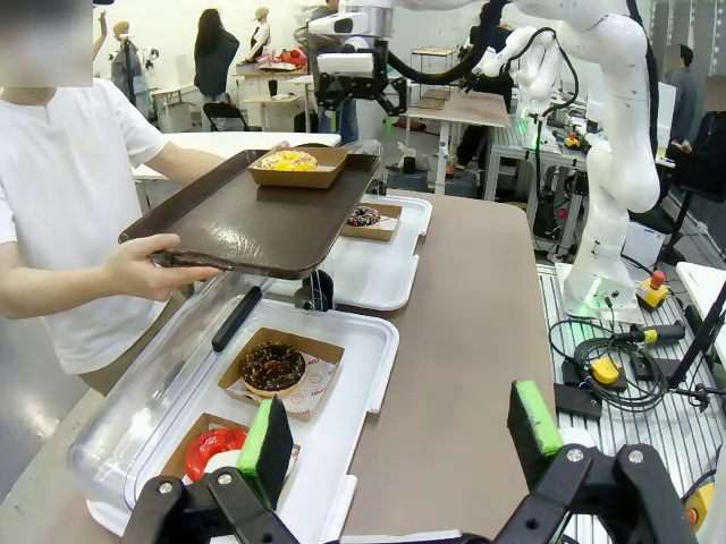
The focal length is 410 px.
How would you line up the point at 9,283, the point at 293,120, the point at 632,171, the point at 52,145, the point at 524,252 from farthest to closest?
the point at 293,120, the point at 524,252, the point at 632,171, the point at 52,145, the point at 9,283

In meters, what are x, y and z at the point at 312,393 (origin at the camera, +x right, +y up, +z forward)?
(-0.069, -0.159, 0.548)

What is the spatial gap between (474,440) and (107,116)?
30.66 inches

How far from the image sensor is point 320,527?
0.393 m

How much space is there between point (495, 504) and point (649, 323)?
76.8 centimetres

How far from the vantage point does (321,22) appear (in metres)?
0.524

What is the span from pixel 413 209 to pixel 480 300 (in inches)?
14.63

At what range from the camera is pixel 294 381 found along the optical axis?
0.544 meters

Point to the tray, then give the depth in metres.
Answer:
[250,221], 0.591 metres

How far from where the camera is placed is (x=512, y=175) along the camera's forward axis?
132.02 inches

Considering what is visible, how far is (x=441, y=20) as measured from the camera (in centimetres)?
359.7

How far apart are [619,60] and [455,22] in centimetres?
379.9

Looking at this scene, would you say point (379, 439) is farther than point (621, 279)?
No

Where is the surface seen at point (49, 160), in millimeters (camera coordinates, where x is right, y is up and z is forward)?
(-480, 181, 481)

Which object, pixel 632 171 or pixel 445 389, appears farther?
pixel 632 171

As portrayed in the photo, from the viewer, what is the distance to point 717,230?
2792 millimetres

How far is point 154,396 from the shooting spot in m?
0.523

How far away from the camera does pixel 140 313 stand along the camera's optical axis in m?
0.722
